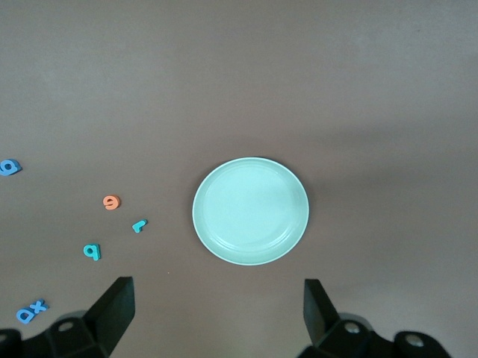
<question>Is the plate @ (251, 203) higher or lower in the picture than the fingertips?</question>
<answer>higher</answer>
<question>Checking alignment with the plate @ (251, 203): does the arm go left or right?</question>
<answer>right</answer>
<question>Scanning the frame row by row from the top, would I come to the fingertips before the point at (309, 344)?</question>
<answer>yes</answer>
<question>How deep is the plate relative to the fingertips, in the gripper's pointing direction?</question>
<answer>13.6 in</answer>
